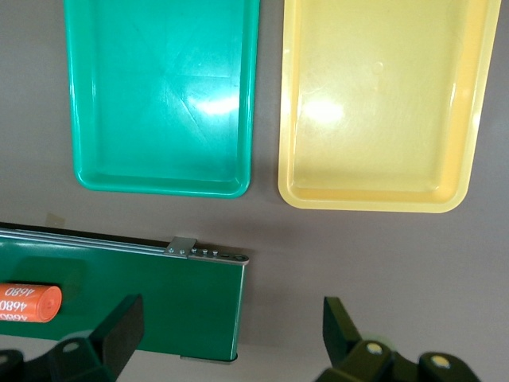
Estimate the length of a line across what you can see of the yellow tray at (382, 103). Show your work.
Physical span: about 26.4 cm
Opposite edges: (282, 100), (481, 107)
Span in the image = sqrt((481 - 282)^2 + (107 - 100)^2) = 199 px
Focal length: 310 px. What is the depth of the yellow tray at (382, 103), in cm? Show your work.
Depth = focal length * physical span / span in the image = 310 * 26.4 / 199 = 41.1 cm
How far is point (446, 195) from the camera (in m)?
0.437
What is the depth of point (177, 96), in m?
0.437
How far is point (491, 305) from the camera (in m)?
0.487
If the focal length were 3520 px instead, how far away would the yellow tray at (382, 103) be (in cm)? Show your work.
Depth = focal length * physical span / span in the image = 3520 * 26.4 / 199 = 467.0 cm
